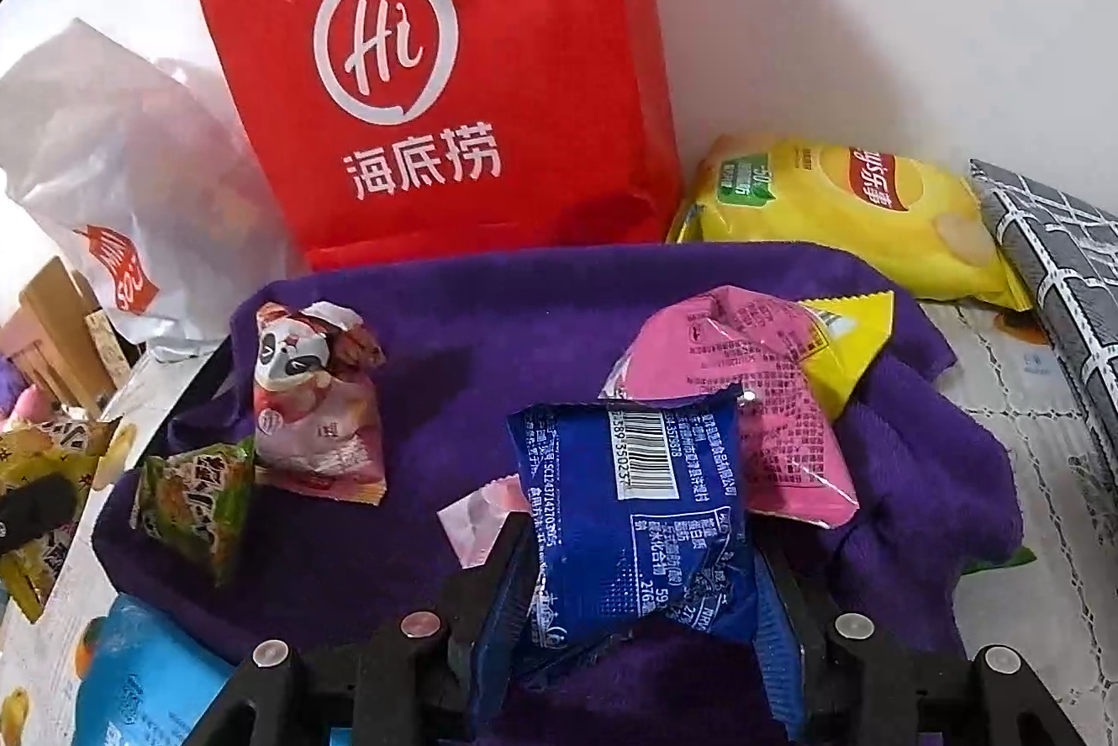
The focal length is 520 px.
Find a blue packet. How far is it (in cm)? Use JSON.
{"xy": [634, 492], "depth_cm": 10.0}
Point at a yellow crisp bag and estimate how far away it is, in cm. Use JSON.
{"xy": [904, 215], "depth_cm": 22.4}
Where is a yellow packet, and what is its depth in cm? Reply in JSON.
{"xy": [853, 325], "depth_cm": 14.3}
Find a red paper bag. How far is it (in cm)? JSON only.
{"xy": [433, 21], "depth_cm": 16.3}
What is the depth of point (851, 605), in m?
0.110
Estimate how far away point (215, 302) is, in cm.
26.6
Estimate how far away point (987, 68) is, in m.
0.230
